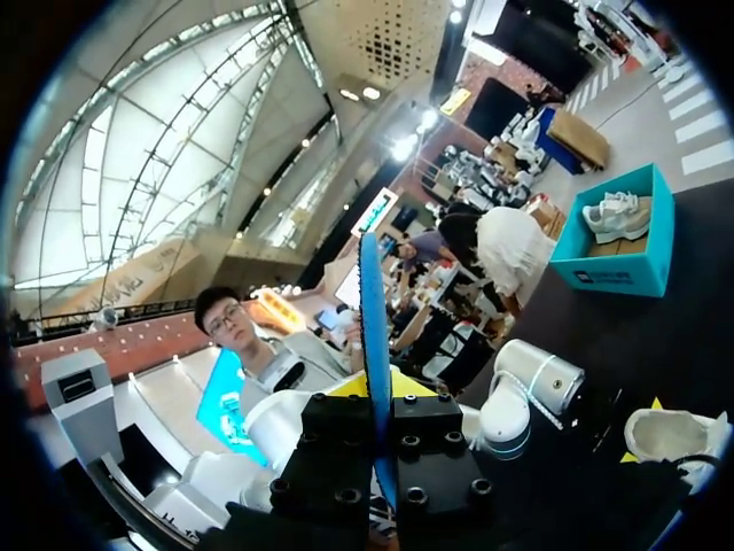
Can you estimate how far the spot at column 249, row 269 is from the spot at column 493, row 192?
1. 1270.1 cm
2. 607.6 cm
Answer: 2
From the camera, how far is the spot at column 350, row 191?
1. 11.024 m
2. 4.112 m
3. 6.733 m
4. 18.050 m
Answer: 3
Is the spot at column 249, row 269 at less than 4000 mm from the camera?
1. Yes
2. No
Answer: 2
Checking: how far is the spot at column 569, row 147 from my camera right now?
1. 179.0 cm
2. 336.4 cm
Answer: 1
